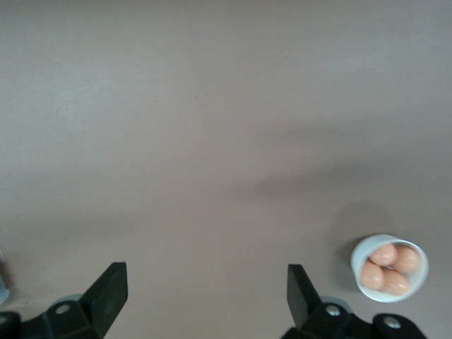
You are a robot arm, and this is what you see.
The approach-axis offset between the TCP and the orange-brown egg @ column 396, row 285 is 0.260 m.
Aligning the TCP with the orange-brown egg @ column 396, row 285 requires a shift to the right.
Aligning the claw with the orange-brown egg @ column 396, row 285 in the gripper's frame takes 0.290 m right and 0.161 m down.
